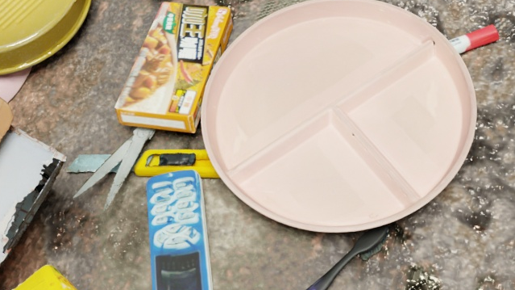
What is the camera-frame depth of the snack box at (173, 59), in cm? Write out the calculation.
Edges: (196, 5), (151, 129)
Physical size parallel to the image plane ≈ 12.7 cm
Size in the image = √((196 - 151)² + (129 - 5)²) = 132 px
Focal length ≈ 740 px
Depth = focal length × physical size / size in the image = 740 × 12.7 / 132 = 71.2 cm
